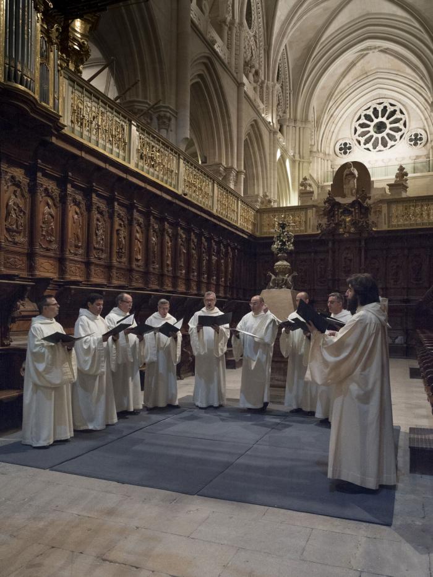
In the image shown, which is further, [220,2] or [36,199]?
[220,2]

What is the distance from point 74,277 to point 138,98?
7.85m

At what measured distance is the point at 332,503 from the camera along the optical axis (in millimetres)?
3855

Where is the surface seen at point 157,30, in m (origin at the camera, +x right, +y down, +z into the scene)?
(-1.64, -7.19, 13.76)

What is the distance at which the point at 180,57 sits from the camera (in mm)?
14570

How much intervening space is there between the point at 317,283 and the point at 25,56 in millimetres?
12733

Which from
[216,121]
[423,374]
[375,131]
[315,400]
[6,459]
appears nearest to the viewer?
[6,459]

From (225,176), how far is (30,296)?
13665mm

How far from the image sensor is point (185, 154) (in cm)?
1242

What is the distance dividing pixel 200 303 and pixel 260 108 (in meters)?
14.3

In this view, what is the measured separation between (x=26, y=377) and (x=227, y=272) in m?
10.7

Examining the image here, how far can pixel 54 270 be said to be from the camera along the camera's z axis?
25.5 ft

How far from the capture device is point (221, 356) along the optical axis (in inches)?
306

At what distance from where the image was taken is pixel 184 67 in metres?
14.5

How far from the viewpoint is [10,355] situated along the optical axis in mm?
6172

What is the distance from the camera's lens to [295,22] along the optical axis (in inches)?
1025

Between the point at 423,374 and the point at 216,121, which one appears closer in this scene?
the point at 423,374

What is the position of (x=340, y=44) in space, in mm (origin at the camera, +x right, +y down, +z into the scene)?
(7502, -14724, 29906)

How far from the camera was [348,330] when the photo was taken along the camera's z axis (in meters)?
4.19

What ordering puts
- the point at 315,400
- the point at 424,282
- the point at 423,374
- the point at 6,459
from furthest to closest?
the point at 424,282 → the point at 315,400 → the point at 423,374 → the point at 6,459

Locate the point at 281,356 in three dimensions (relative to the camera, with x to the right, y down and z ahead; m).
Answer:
(1.22, 1.28, 9.35)

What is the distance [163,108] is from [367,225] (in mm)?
7658

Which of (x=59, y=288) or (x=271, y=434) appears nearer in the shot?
(x=271, y=434)
